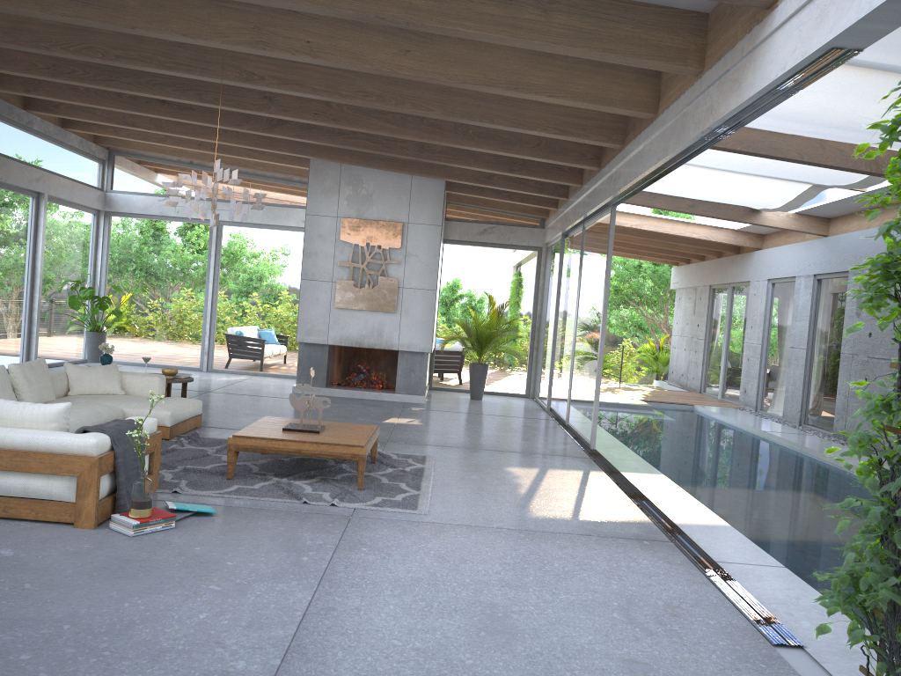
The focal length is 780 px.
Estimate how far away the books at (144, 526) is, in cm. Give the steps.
Edges: (110, 523), (175, 522)
Actual span ≈ 38.0 cm
Apparent span = sqrt((175 - 110)^2 + (523 - 522)^2) = 65 px
Distance from the camera = focal length * actual span / apparent span = 780 * 38.0 / 65 = 456.0 cm
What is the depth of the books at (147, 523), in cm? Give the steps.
Edges: (110, 522), (175, 520)
Actual span ≈ 38.4 cm
Apparent span = sqrt((175 - 110)^2 + (522 - 520)^2) = 65 px
Distance from the camera = focal length * actual span / apparent span = 780 * 38.4 / 65 = 460.8 cm
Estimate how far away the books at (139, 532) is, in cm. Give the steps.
Edges: (109, 527), (175, 526)
Actual span ≈ 38.5 cm
Apparent span = sqrt((175 - 109)^2 + (527 - 526)^2) = 66 px
Distance from the camera = focal length * actual span / apparent span = 780 * 38.5 / 66 = 455.0 cm
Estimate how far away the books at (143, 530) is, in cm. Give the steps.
Edges: (109, 527), (175, 526)
Actual span ≈ 38.5 cm
Apparent span = sqrt((175 - 109)^2 + (527 - 526)^2) = 66 px
Distance from the camera = focal length * actual span / apparent span = 780 * 38.5 / 66 = 455.0 cm
